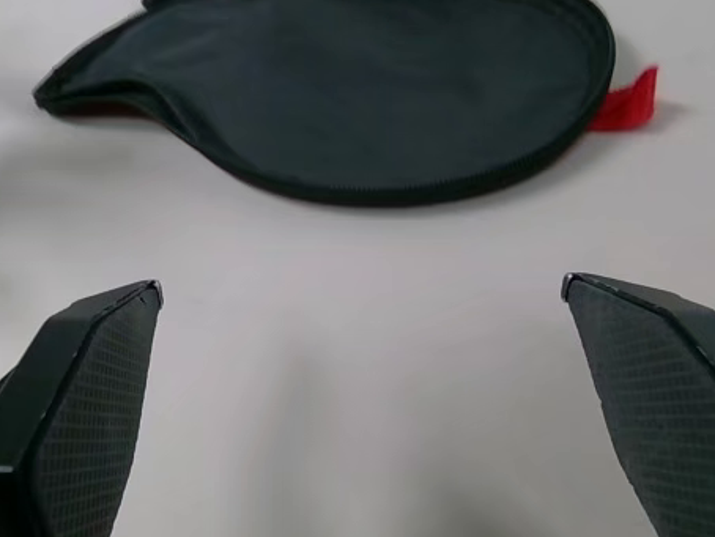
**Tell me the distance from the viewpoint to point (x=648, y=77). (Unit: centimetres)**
23 centimetres.

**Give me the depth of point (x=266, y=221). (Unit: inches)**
9 inches.

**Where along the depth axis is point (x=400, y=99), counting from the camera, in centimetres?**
26 centimetres.

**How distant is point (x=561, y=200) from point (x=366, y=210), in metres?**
0.07 metres.

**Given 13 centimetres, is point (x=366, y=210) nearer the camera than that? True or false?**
False.

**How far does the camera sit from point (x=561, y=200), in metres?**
0.21 metres.

